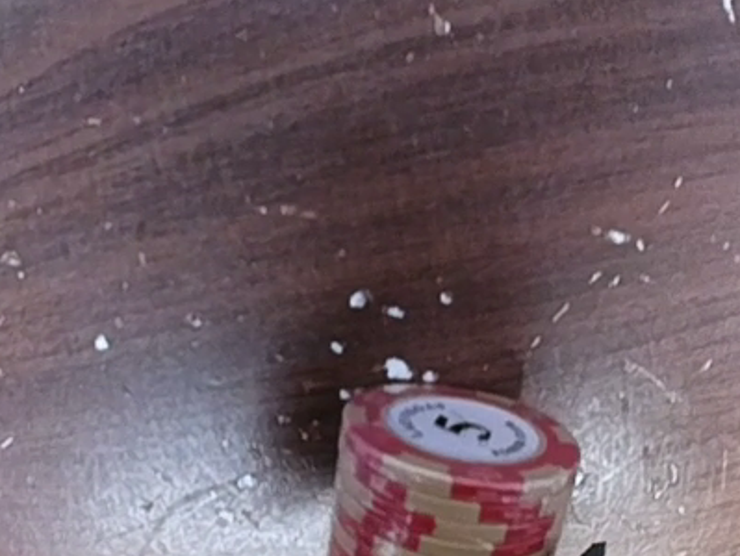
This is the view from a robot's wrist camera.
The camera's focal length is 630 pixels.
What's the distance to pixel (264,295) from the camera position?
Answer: 11.9 cm
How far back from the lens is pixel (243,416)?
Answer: 12.3 cm
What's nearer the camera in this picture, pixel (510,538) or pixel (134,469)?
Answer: pixel (510,538)
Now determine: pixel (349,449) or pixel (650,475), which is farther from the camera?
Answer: pixel (650,475)
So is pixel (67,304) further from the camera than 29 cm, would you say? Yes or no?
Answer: no
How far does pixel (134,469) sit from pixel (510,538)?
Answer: 8.2 cm
